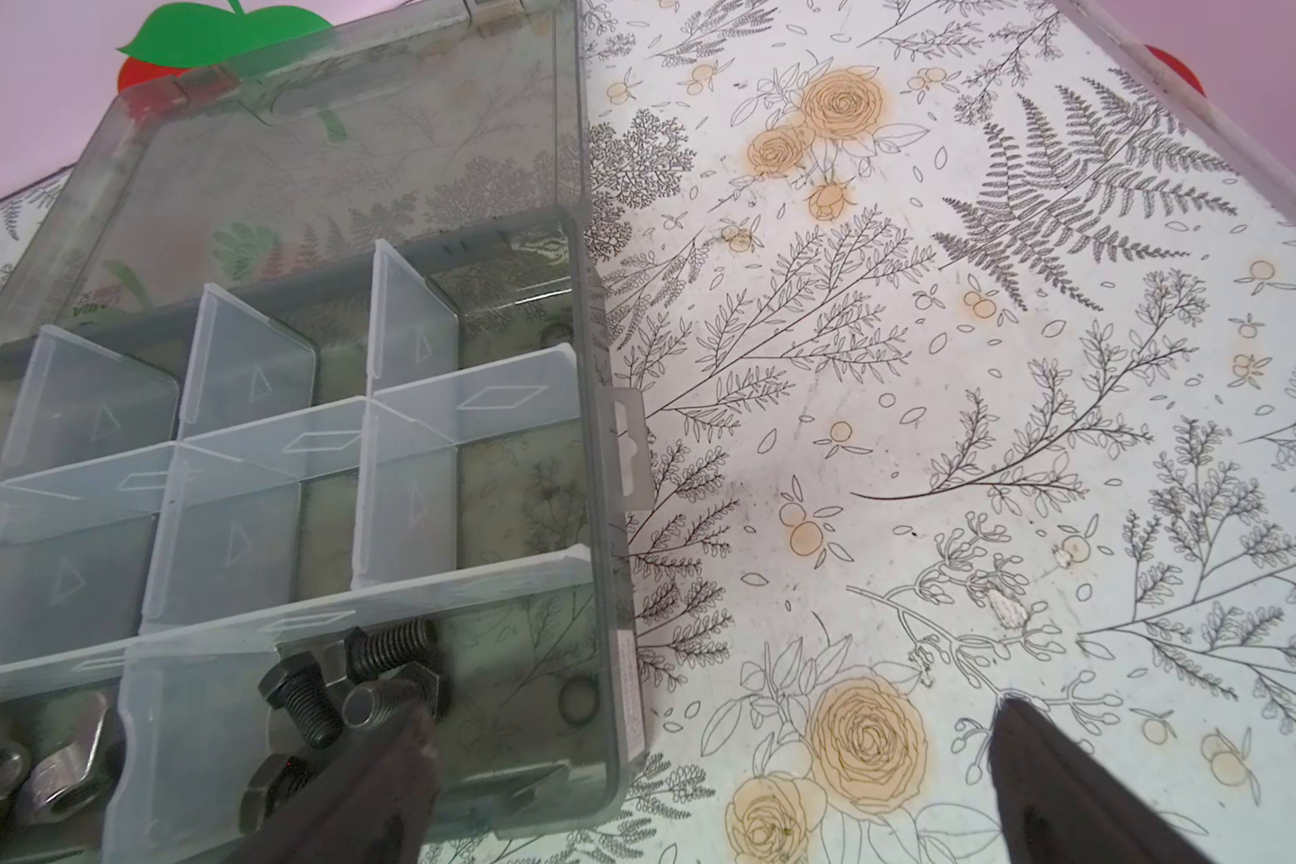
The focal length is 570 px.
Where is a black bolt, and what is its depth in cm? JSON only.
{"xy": [292, 684], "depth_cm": 20.7}
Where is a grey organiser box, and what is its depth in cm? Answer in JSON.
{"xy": [269, 430], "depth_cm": 20.7}
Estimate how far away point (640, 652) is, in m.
0.212
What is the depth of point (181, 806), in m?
0.177
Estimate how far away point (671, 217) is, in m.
0.278
